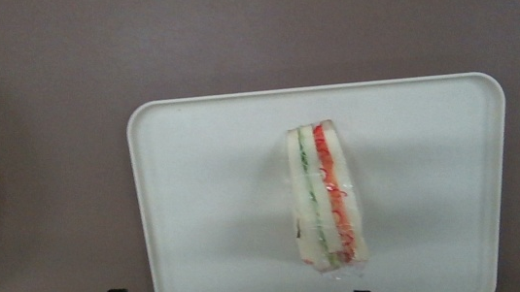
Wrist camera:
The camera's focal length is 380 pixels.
Question: The cream tray at (211, 188) or the sandwich at (326, 198), which one is longer in real life?
Answer: cream tray

Question: The sandwich at (326, 198) stays where it is. Does the cream tray at (211, 188) need to be moved left or right to reach it?
Answer: right

